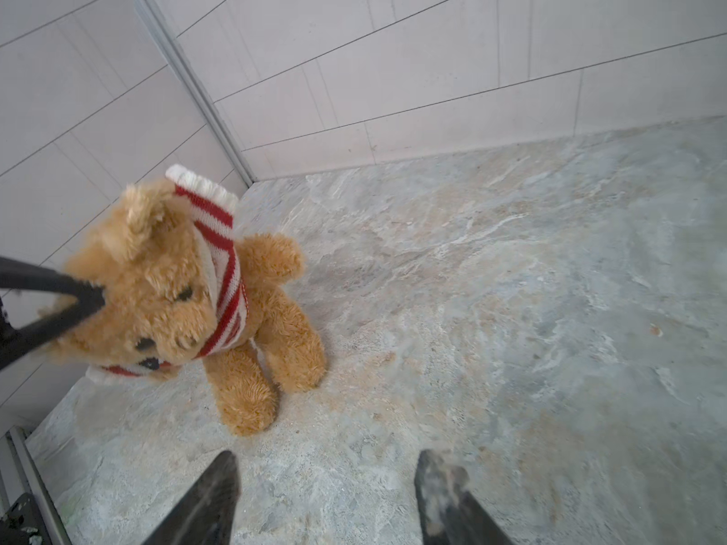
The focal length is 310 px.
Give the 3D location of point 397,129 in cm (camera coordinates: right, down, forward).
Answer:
(5.8, -25.2, 61.9)

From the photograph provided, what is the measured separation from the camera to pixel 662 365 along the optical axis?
26.8cm

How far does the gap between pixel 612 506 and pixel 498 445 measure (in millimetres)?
69

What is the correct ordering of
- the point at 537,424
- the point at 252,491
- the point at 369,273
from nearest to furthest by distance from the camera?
the point at 537,424 < the point at 252,491 < the point at 369,273

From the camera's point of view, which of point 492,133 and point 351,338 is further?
point 492,133

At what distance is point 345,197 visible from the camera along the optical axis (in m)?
0.604

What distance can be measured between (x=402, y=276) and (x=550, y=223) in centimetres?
17.7

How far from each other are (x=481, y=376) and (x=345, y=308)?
18.1cm

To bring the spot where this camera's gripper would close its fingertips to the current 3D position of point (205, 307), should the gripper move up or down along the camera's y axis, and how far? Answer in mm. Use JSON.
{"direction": "up", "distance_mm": 33}

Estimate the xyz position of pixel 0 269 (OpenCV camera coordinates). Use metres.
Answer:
(-0.199, -0.003, 0.142)

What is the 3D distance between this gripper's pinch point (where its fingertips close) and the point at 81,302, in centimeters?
18.0

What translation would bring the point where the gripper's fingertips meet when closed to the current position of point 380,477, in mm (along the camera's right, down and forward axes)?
(28, 112, 175)

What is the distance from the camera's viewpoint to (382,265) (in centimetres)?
44.4

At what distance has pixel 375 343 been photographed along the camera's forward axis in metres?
0.359

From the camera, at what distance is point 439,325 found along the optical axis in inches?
13.80

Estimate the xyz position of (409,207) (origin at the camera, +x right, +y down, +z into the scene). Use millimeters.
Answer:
(68, -95, 515)

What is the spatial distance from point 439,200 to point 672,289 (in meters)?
0.272

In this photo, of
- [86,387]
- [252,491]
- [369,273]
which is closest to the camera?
[252,491]

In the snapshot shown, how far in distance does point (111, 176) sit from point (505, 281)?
0.760m

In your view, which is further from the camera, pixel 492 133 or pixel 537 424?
pixel 492 133

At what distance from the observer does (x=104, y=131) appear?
0.587m

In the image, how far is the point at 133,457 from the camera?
35.2 centimetres

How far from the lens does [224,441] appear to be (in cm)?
33.0

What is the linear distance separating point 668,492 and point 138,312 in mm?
361

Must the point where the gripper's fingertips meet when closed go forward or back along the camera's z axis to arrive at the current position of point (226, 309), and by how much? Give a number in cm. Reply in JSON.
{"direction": "forward", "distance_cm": 14.6}

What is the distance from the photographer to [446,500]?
72mm

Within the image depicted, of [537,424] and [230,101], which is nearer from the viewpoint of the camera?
[537,424]
